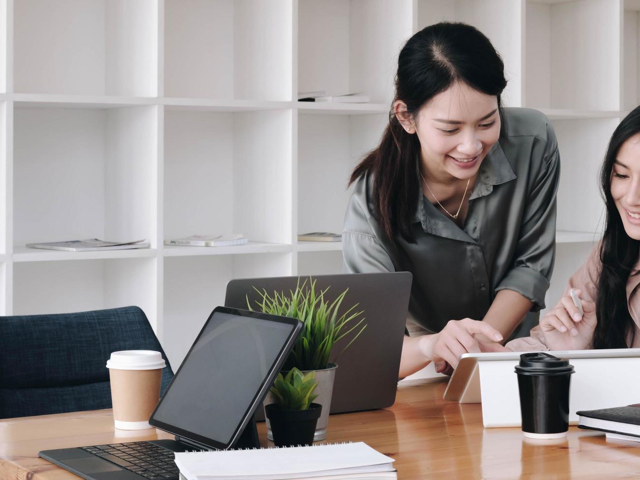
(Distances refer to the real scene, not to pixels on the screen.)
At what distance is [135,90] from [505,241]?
131 centimetres

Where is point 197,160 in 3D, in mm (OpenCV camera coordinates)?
(-408, -263, 3129)

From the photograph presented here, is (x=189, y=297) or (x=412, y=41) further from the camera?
(x=189, y=297)

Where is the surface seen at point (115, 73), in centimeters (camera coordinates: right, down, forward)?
(-63, -52, 293)

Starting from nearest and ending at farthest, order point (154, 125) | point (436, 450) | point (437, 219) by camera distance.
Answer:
point (436, 450) < point (437, 219) < point (154, 125)

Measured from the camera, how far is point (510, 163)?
2.02 meters

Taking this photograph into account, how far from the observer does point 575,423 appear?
1314 mm

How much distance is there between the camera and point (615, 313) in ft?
5.71

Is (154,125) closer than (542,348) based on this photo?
No

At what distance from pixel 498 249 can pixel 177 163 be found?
1373 mm

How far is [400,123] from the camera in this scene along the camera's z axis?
195cm

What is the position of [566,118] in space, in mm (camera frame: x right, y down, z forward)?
(908, -447, 3407)

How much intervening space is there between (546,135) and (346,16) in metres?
1.42

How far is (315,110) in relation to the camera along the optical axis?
116 inches

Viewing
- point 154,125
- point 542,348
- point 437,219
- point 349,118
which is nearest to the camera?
point 542,348

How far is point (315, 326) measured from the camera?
1.21 m

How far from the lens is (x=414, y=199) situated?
197 cm

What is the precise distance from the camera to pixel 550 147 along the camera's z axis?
208 cm

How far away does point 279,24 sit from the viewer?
292cm

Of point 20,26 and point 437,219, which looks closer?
point 437,219

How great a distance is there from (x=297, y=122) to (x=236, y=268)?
539mm

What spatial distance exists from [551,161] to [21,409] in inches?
48.1

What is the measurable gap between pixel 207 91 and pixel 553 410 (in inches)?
84.6
